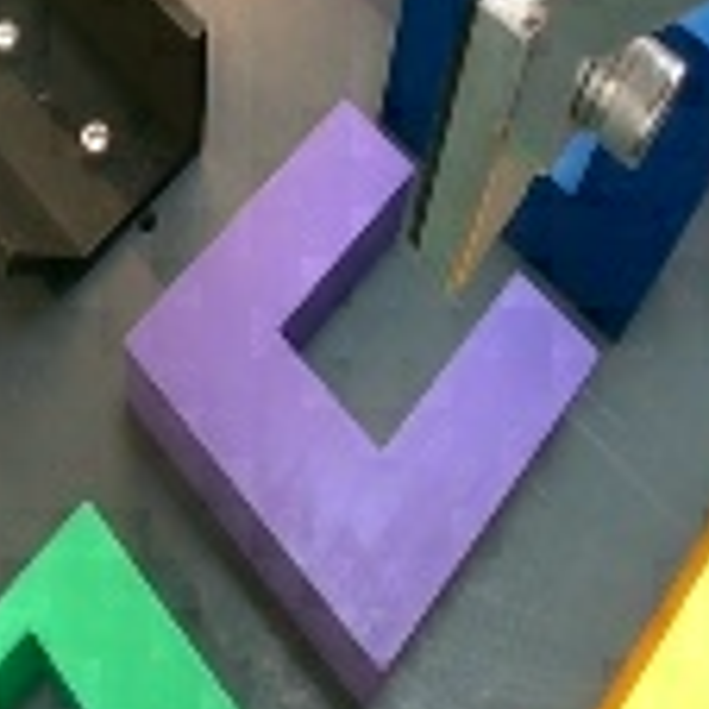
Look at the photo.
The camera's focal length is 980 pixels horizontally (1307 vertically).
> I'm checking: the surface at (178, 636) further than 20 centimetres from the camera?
yes
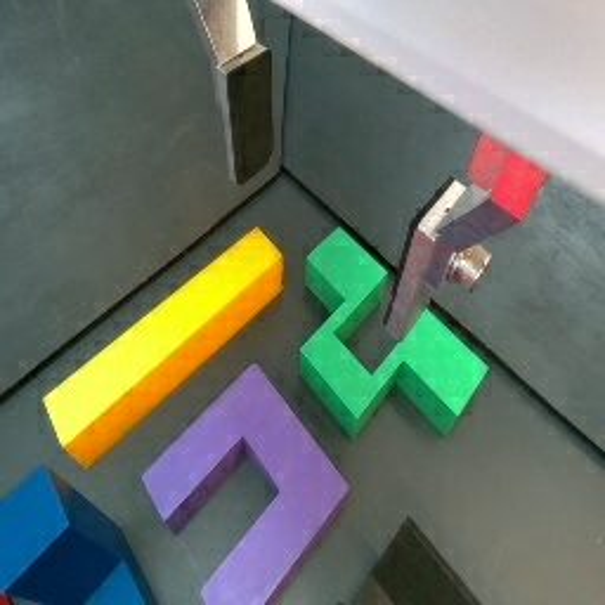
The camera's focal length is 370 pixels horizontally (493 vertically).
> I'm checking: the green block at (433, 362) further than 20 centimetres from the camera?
yes
